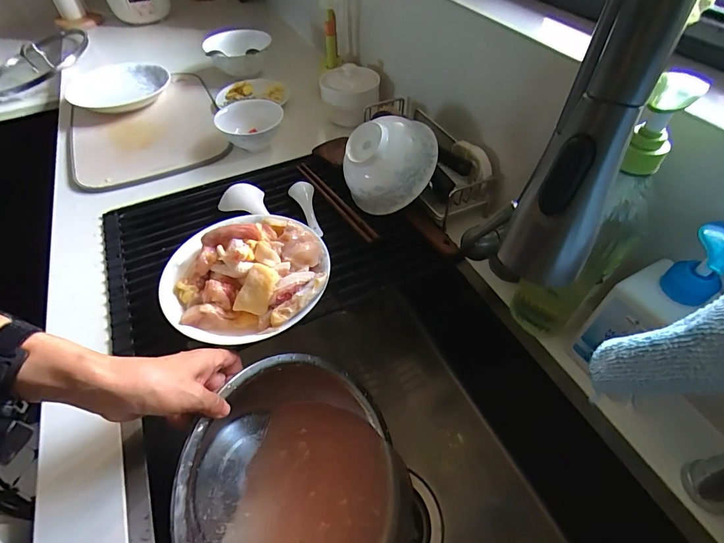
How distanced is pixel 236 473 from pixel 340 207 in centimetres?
38.9

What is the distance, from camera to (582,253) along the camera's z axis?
0.211 metres

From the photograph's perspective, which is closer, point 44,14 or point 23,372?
point 23,372

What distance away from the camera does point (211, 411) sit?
0.355 meters

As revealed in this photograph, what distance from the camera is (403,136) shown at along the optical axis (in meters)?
0.528

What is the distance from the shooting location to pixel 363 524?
0.447m

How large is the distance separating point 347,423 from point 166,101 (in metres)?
0.775

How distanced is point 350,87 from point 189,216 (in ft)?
1.323

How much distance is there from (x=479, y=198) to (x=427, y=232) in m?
0.098

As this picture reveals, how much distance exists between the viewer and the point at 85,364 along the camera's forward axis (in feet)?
0.980

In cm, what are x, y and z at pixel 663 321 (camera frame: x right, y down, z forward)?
(29.0, 4.8, 36.1)

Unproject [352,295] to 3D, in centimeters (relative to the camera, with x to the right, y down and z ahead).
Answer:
(-1.2, 3.1, 48.4)

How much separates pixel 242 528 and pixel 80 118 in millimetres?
829

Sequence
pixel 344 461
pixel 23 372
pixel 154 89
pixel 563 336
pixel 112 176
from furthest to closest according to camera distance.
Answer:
1. pixel 154 89
2. pixel 112 176
3. pixel 344 461
4. pixel 563 336
5. pixel 23 372

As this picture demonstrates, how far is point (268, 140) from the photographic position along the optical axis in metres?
0.677

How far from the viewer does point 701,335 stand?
14.0 cm

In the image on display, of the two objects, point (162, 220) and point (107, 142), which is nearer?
point (162, 220)

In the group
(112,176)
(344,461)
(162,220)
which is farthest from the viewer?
(112,176)

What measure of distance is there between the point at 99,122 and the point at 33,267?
59.9 centimetres

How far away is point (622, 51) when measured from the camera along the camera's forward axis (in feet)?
0.554

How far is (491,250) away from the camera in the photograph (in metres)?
0.431

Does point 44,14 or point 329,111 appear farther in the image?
point 44,14

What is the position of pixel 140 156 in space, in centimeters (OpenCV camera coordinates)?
(-41.3, -21.5, 70.3)
